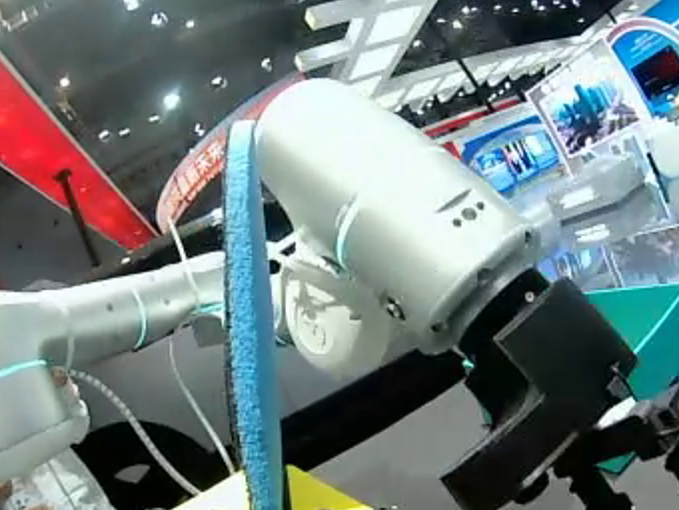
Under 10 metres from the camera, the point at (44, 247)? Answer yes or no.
yes
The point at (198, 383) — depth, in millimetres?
about 2384 millimetres
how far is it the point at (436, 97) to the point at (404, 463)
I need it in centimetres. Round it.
about 814 centimetres
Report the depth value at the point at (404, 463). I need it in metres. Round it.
about 0.78 metres
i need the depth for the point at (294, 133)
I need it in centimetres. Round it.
about 26 centimetres
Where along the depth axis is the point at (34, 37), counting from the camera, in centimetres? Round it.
about 370 centimetres
